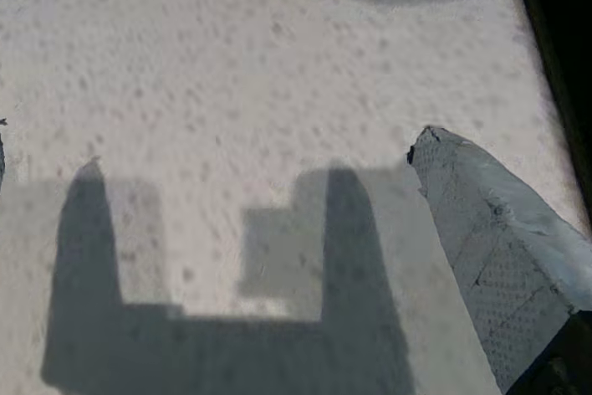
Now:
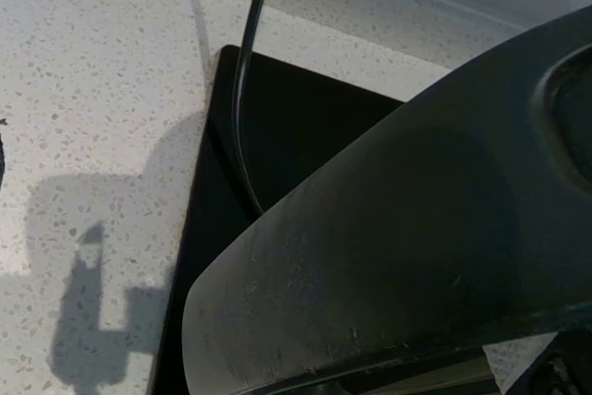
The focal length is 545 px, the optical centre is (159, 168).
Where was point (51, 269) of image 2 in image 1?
out of view
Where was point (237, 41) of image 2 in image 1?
out of view
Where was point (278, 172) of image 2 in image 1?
out of view
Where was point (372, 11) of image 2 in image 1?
out of view
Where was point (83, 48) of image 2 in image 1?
out of view
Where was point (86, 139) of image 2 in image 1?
out of view
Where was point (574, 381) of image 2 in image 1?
on the gripper
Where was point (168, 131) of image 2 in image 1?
out of view
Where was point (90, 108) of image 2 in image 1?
out of view
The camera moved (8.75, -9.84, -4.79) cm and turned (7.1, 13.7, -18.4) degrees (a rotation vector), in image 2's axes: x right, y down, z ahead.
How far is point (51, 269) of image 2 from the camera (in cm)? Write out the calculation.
In image 1: out of view, so can't triangulate
Depth by eye ≈ 27.4 cm
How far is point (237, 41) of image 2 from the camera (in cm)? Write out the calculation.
In image 1: out of view, so can't triangulate
Depth by eye ≈ 38.1 cm
